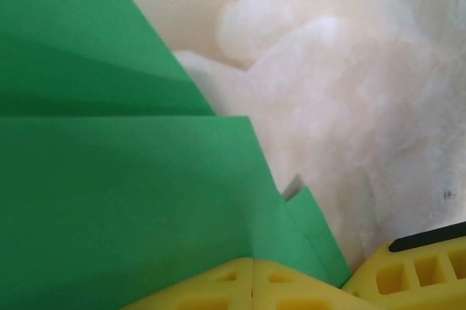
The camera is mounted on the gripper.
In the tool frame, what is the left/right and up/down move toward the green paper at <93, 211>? Left: 0.029 meters, up: 0.033 meters.
